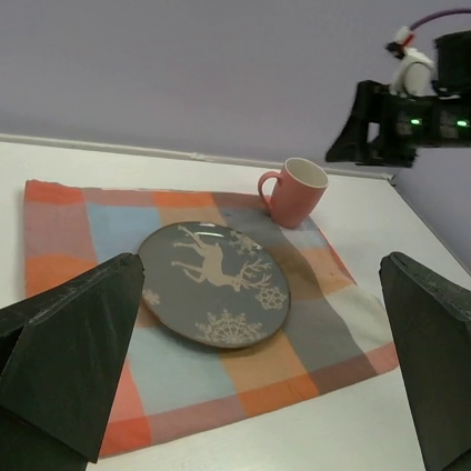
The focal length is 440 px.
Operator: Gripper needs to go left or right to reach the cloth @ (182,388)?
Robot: Left
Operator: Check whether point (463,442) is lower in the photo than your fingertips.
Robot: Yes
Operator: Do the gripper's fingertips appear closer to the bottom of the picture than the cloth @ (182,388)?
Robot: No
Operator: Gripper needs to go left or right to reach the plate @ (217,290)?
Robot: Left
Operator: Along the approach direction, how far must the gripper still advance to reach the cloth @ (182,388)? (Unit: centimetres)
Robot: 6.1 centimetres
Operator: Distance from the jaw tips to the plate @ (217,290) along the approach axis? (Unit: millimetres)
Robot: 200 millimetres
